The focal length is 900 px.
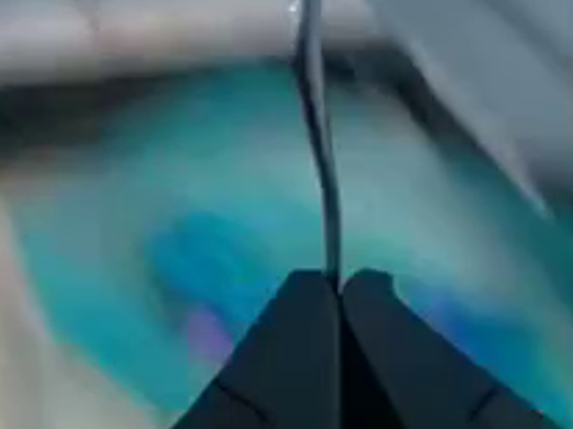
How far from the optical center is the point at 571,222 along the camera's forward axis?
452 millimetres

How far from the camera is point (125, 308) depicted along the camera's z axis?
440 mm

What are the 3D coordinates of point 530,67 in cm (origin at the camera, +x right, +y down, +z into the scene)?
(67.5, -41.1, 251.8)

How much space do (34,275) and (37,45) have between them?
234mm

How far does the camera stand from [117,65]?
58.7cm

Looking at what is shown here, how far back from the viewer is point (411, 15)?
2.67 m

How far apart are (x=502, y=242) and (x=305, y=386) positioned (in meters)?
0.42

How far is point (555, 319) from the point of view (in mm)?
466

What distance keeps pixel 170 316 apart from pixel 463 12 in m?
2.45

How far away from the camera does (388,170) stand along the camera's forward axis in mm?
509

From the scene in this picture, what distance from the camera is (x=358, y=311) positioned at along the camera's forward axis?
93mm

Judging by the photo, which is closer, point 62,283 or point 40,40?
point 62,283

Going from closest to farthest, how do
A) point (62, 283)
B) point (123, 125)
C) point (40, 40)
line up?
point (62, 283), point (123, 125), point (40, 40)

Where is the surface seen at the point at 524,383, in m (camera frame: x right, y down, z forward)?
(0.114, 0.081, 0.446)

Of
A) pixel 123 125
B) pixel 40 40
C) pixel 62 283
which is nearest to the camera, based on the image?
pixel 62 283

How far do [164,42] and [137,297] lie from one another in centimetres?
23.5

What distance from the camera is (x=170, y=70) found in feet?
1.94

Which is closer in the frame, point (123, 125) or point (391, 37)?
point (123, 125)

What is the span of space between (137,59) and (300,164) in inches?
5.59

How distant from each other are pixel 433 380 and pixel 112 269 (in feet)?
1.29

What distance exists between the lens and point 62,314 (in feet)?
1.36

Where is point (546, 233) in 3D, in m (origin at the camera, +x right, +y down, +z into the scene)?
(0.130, 0.009, 0.460)
